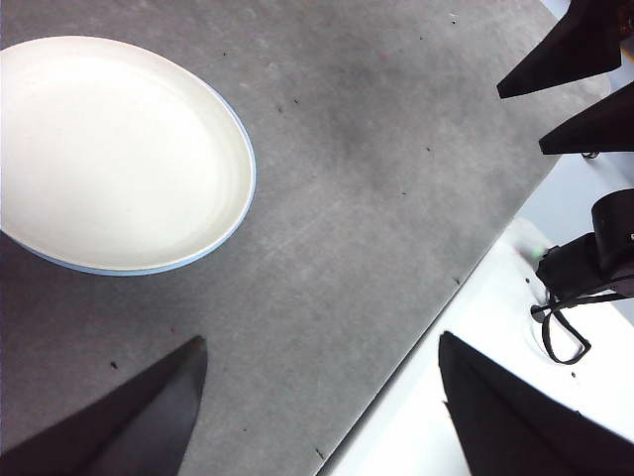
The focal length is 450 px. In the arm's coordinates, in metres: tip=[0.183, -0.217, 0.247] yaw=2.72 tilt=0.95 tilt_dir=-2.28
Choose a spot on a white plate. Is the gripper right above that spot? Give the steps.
White plate: at (114, 150)
Going straight down, the gripper lands at: (202, 442)
Gap right in the image ≈ -0.093 m
Gap up in the image ≈ 0.176 m
Image right, in the arm's axes = (cos(yaw), sin(yaw)) = (cos(2.72), sin(2.72)) = (-0.912, 0.409)
Image up, in the arm's axes = (-sin(yaw), cos(yaw)) = (-0.409, -0.912)
Move = gap right · image right + gap up · image up = -0.093 · (-0.912, 0.409) + 0.176 · (-0.409, -0.912) = (0.013, -0.199) m
Goal = tip + move = (0.183, -0.217) + (0.013, -0.199) = (0.196, -0.416) m
Distance to move = √(0.013² + (-0.199)²) = 0.199 m
Lined up (within 0.02 m)? 0.199 ≥ 0.02, so no
